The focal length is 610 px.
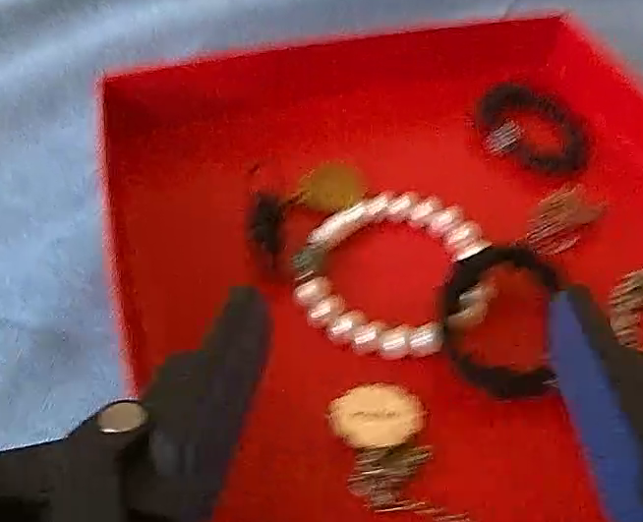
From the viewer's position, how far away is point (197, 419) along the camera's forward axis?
3.78 inches

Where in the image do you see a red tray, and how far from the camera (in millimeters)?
[182,134], 256 millimeters

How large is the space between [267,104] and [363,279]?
3.85 inches

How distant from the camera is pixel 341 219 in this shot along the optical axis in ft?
0.73

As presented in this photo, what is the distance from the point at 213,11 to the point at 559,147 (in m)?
0.19

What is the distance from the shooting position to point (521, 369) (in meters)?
0.20

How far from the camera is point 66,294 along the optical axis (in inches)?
8.26

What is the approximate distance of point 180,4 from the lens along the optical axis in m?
0.31

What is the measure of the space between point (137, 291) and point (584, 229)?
176 millimetres

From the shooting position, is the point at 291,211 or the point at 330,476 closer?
the point at 330,476

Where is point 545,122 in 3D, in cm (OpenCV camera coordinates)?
(10.8, -6.5, 27.2)

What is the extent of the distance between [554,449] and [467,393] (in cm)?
3.4

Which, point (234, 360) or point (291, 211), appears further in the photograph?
point (291, 211)

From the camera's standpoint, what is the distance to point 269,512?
0.17m

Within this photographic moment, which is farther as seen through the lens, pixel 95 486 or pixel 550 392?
pixel 550 392

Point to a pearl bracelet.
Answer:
(357, 328)

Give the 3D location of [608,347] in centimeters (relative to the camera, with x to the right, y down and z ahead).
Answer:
(4.8, 1.7, 9.5)

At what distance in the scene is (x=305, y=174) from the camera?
0.805 ft

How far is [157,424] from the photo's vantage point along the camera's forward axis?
93 mm
